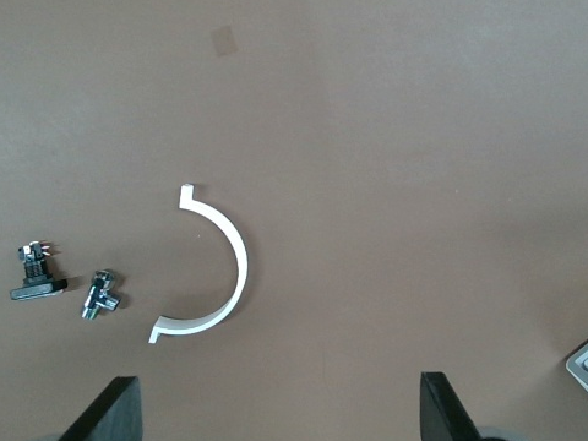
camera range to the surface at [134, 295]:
58.7 cm
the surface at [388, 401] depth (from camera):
60.0 cm
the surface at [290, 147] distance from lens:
54.5 cm
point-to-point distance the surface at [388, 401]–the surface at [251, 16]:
49.0 cm
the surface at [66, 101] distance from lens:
54.5 cm
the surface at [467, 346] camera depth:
58.2 cm
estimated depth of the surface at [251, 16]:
51.9 cm
